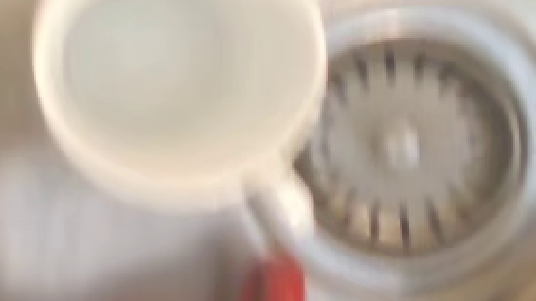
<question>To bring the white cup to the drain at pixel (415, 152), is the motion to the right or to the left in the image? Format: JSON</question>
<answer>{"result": "right"}</answer>
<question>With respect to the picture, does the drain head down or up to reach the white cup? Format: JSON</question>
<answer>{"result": "up"}</answer>
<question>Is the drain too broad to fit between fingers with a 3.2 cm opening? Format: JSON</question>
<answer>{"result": true}</answer>
